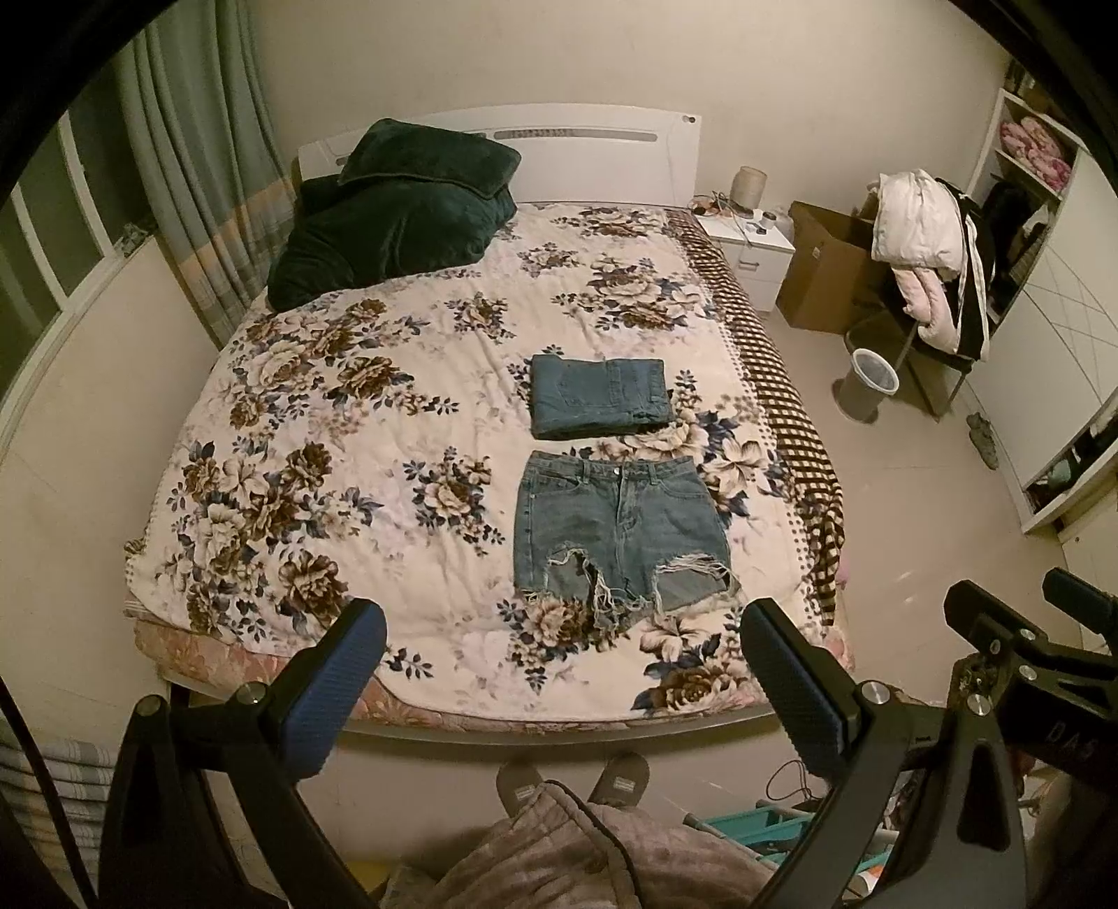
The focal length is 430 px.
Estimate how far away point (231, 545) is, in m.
0.749
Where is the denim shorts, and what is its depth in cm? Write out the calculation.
Location: (619, 535)
Edge pixels: (514, 537), (728, 546)
Apparent size = √((728 - 514)² + (546 - 537)²) = 214 px
Real size ≈ 41.4 cm
Distance = focal length · real size / apparent size = 430 · 41.4 / 214 = 83.2 cm
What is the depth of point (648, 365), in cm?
100.3
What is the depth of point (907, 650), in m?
1.088
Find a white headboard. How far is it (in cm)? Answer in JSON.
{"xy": [594, 147], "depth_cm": 146.5}
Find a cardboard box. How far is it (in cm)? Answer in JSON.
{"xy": [829, 277], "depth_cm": 165.8}
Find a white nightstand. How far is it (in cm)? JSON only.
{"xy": [752, 259], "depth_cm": 166.5}
